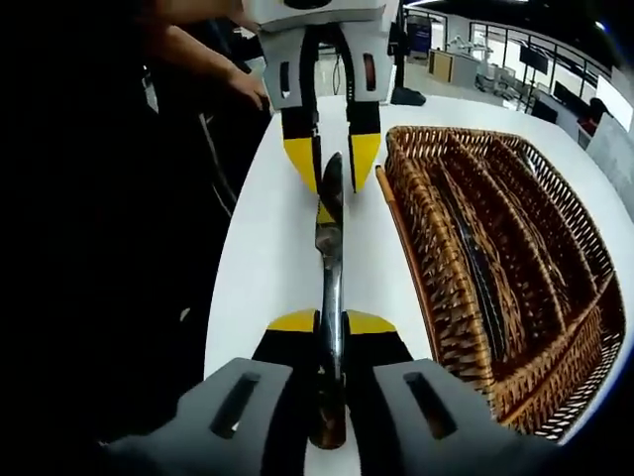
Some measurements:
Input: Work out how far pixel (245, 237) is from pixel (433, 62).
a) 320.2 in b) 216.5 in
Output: b
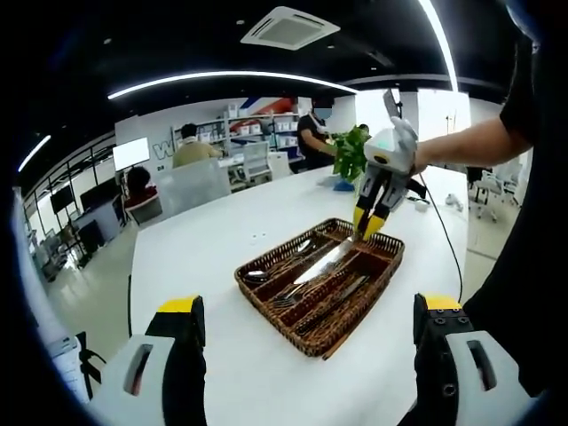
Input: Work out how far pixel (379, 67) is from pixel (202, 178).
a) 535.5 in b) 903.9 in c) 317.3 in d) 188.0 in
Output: d
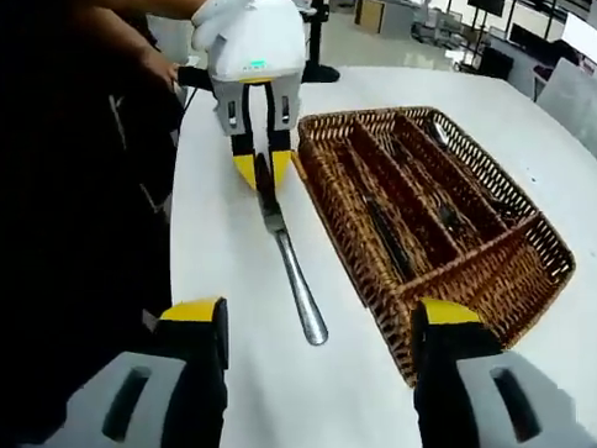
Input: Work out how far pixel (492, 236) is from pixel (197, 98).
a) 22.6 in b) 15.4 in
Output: a
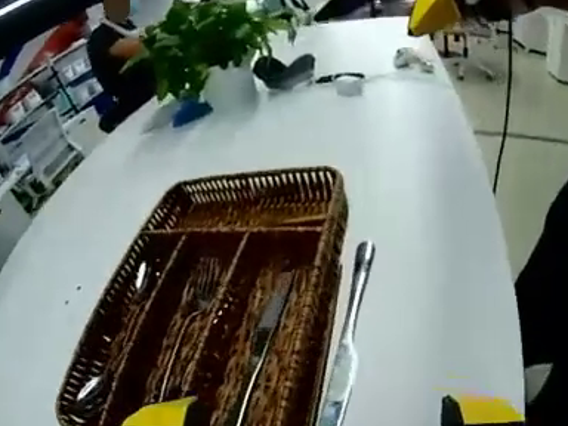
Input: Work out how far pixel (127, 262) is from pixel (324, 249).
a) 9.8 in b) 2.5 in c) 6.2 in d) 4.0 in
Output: a
